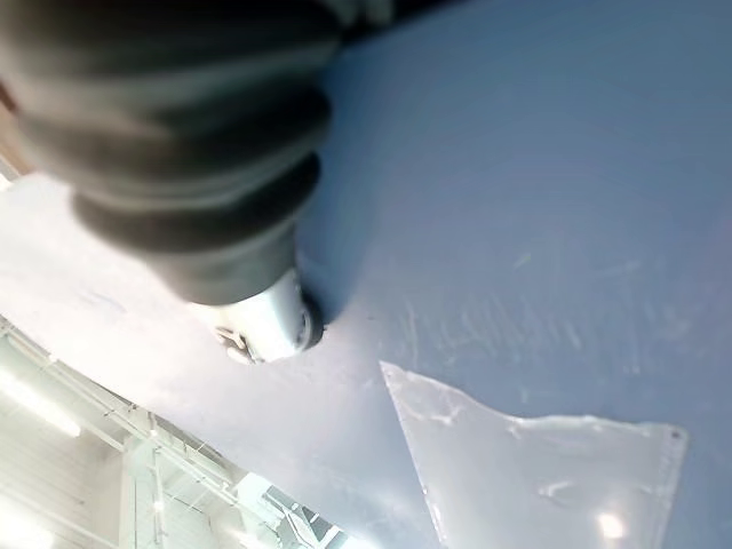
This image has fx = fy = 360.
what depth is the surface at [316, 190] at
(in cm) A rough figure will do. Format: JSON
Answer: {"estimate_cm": 7}
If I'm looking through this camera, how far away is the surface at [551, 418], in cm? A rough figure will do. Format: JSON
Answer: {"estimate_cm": 9}
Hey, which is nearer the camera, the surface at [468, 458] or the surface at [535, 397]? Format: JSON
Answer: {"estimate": "surface at [535, 397]"}
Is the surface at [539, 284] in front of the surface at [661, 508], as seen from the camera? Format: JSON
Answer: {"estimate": true}
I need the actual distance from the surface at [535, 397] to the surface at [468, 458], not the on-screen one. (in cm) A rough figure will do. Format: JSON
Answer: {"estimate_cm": 4}
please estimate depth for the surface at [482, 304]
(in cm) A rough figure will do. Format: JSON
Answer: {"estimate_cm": 8}
